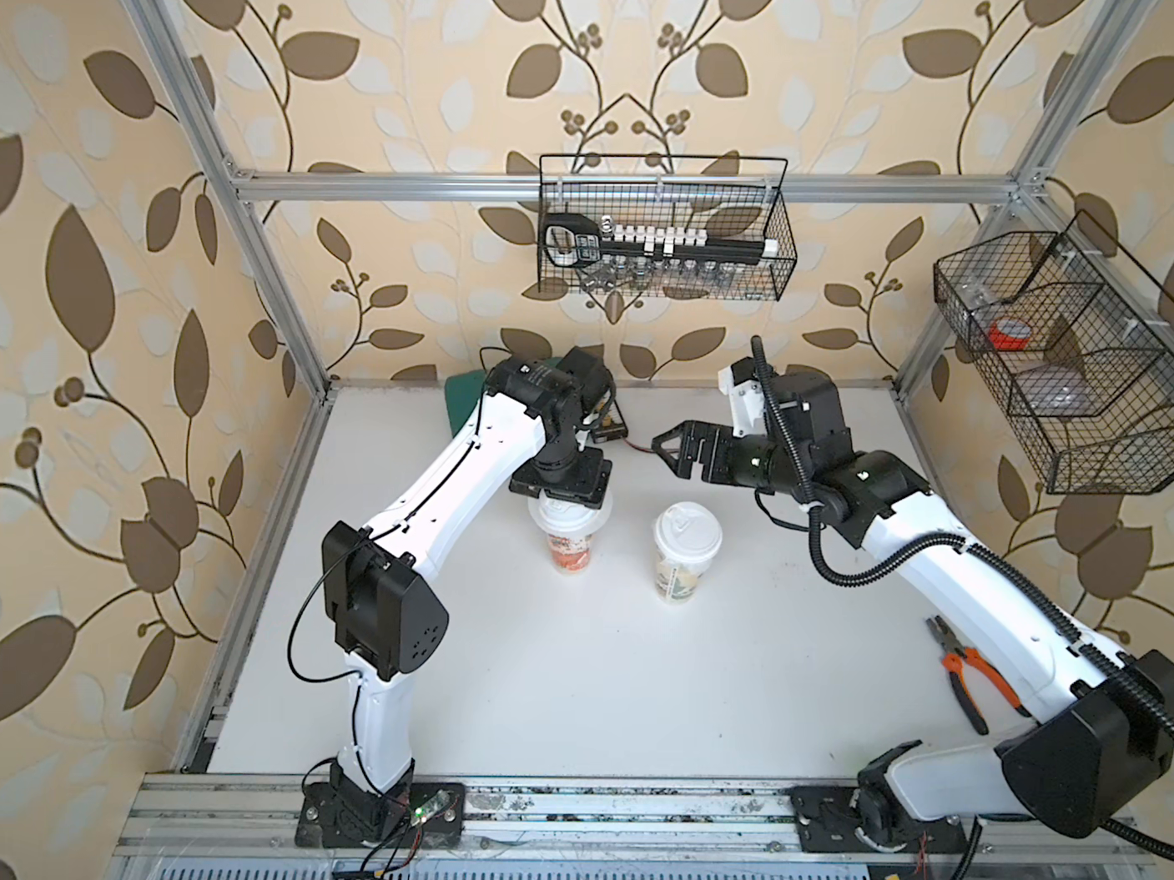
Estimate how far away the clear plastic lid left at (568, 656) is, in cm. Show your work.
Edge pixels: (537, 656), (600, 656)
Real size: about 9.0 cm
Size in the image = 600 - 537 = 63 px
Focal length: about 610 px
Depth = focal length * real size / size in the image = 610 * 9.0 / 63 = 87.1 cm
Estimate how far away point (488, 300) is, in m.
1.124
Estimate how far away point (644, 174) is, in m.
0.937
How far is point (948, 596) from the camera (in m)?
0.490
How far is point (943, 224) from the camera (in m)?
1.005
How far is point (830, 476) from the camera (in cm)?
55.5
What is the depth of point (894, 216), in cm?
99.9
